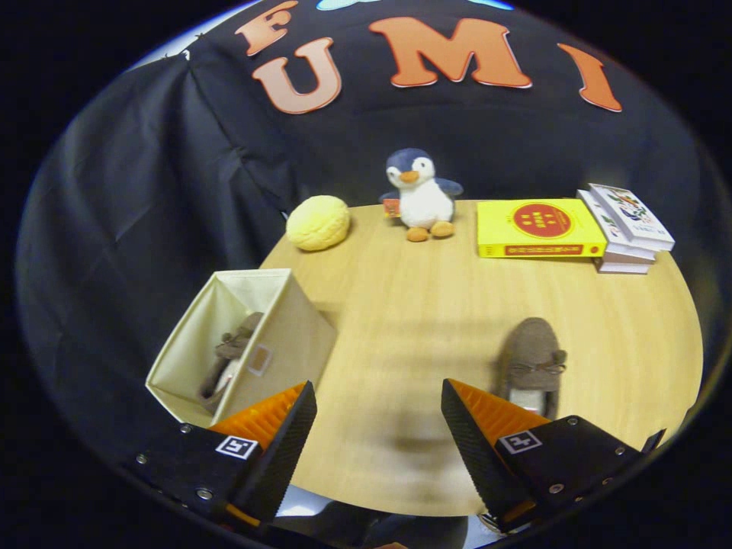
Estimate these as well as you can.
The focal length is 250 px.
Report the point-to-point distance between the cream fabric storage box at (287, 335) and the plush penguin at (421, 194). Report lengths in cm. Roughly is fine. I get 40 cm.
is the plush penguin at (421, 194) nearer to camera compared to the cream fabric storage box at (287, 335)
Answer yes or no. No.
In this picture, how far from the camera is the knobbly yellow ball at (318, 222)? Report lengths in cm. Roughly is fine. It's roughly 56 cm from the lens.
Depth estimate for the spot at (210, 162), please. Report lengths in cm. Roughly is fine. The depth is 73 cm.
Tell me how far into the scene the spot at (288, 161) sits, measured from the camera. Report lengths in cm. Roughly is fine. 85 cm.
